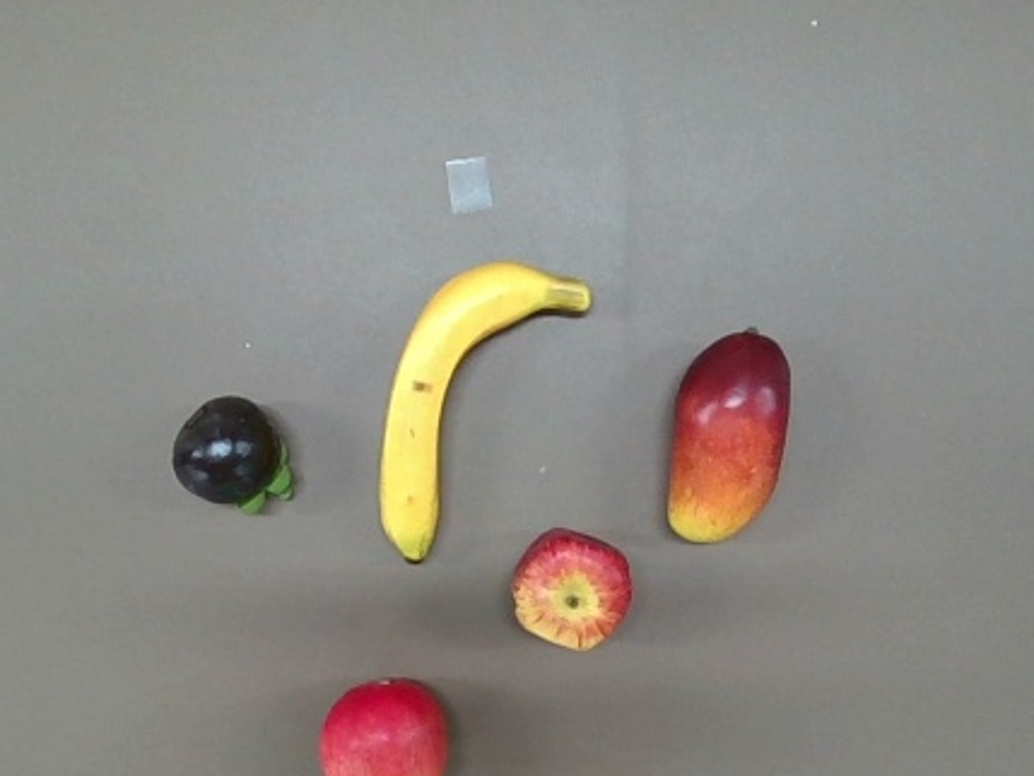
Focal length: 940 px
A vertical line sweeps across the photo from left to right. Which does it reach last, the banana or the small dark fruit @ (x=227, y=449)?
=> the banana
Would shoving the small dark fruit @ (x=227, y=449) rightward bring it closer to the middle of the picture?
=> yes
If you pan a magnifier upward starting at the photo's bottom edge, which of the small dark fruit @ (x=227, y=449) or the banana does it pass over first?
=> the small dark fruit
